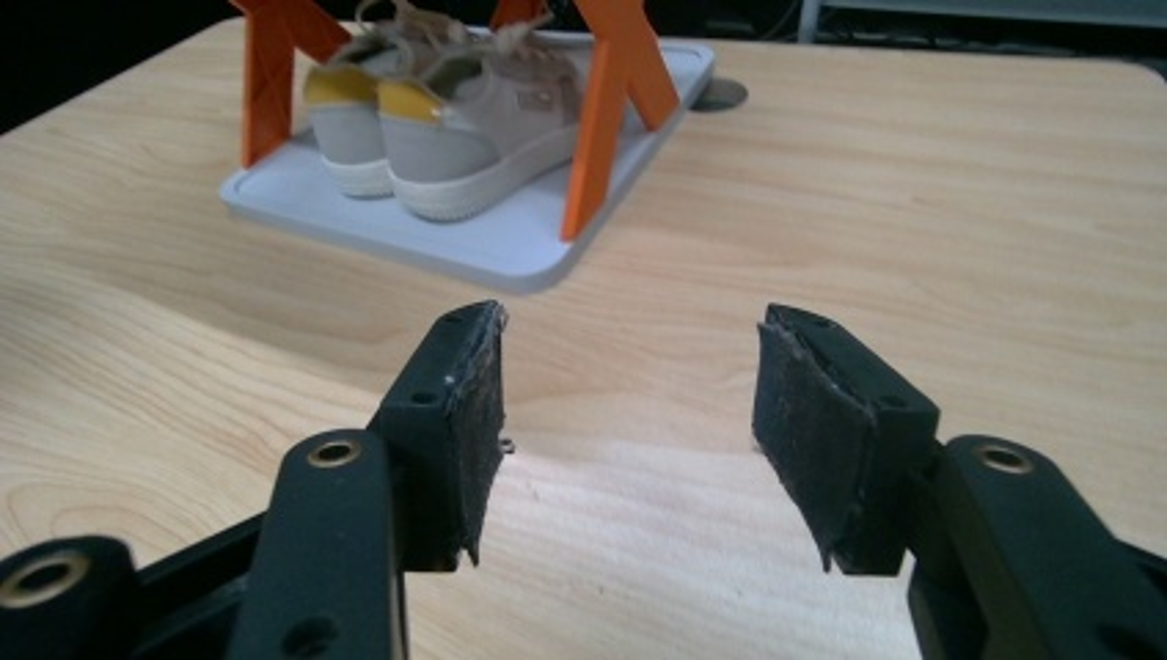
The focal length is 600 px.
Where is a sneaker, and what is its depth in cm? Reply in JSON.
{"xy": [480, 122], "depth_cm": 28.7}
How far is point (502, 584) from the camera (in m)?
0.192
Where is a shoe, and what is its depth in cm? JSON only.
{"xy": [394, 48], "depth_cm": 32.3}
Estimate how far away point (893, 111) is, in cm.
35.4
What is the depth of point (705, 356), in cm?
24.6
